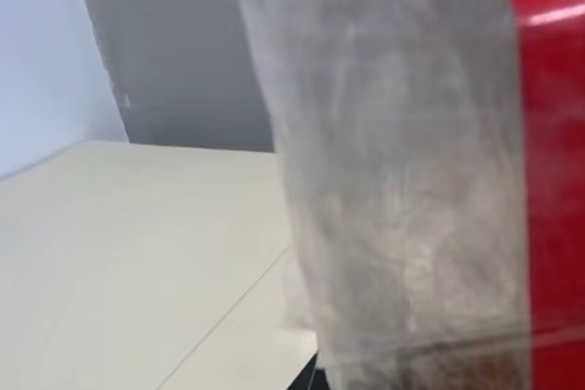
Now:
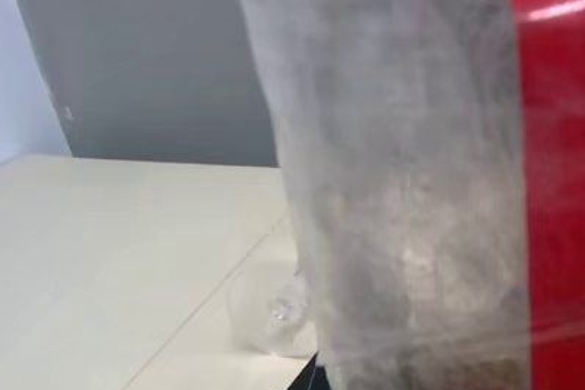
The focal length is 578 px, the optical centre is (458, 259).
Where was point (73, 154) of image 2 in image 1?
[131, 140]
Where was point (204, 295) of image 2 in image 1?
[258, 274]
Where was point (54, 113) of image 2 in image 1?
[114, 101]
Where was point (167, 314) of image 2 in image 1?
[222, 291]
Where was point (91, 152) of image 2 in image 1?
[148, 139]
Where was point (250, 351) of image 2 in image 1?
[302, 327]
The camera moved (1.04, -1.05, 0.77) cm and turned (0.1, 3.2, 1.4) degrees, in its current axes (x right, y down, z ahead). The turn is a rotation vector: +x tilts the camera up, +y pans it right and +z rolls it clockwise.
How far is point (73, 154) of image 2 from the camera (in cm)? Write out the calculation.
In image 1: (131, 140)
Lens distortion: too large to triangulate
Estimated depth ≈ 76.1 cm
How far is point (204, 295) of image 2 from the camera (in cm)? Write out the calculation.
In image 1: (258, 274)
Lens distortion: small
Without the rotation = (258, 274) rotated by (-0.1, -3.2, -1.4) degrees = (222, 281)
Disparity in x = 222 − 204 = 18 px
Pixels from centre = 222 − 458 = -236 px
Depth = (focal length × move right − pixels from centre × move ahead) / disparity = (578 × 1.04 − (-236) × 0.77) / 18 = (601.12 − (-181.72)) / 18 = 782.84 / 18 = 43.5 cm
